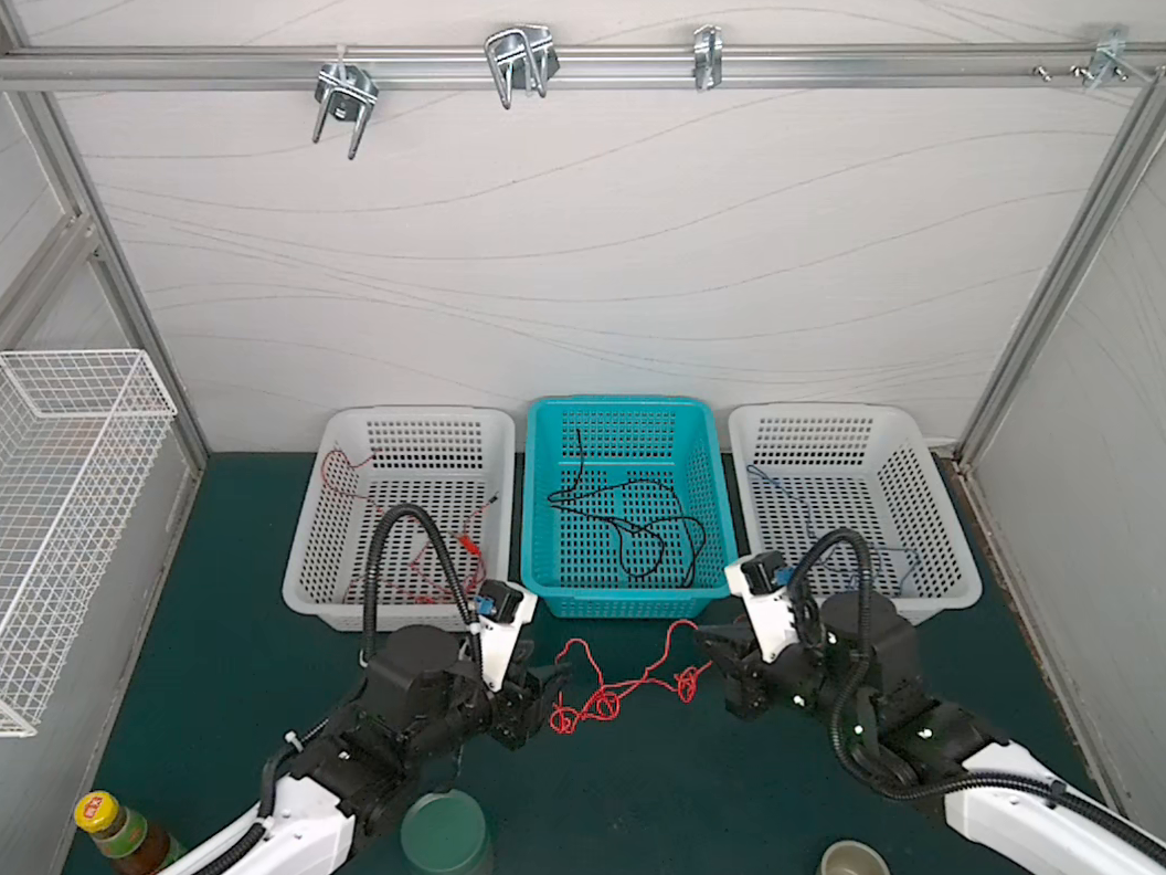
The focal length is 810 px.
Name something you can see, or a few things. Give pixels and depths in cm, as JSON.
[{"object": "black cable", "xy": [696, 537], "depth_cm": 110.7}, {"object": "teal plastic basket", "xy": [624, 509], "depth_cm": 117.5}, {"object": "green cylindrical container", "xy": [444, 822], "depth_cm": 76.9}]
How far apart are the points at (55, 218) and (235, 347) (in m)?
0.256
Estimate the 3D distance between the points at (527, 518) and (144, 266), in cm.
58.6
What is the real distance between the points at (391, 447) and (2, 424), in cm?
47.4
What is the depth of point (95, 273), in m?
1.002
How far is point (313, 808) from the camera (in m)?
0.562
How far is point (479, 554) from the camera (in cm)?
111.0
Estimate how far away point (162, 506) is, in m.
1.207
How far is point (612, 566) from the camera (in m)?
1.108
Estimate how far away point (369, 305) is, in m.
1.096
